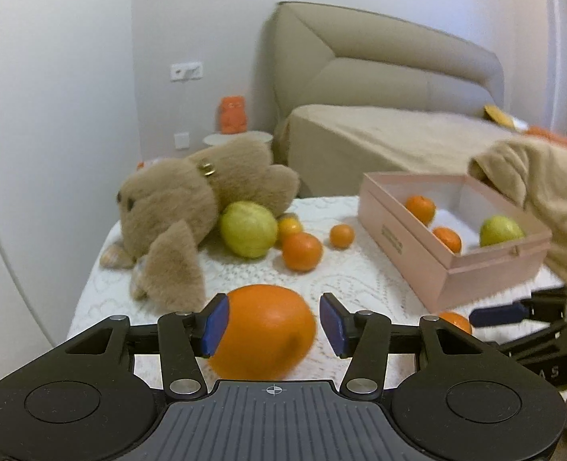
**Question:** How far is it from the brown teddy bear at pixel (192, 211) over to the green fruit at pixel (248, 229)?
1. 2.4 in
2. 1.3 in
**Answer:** 1

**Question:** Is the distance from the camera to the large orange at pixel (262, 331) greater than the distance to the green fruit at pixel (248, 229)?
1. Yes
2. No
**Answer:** 2

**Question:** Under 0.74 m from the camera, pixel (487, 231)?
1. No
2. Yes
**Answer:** 2

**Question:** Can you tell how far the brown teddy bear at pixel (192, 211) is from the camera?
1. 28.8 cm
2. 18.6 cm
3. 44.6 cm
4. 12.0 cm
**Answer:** 1

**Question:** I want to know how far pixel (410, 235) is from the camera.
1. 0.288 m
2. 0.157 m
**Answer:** 1

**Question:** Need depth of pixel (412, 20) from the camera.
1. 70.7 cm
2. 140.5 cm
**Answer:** 2

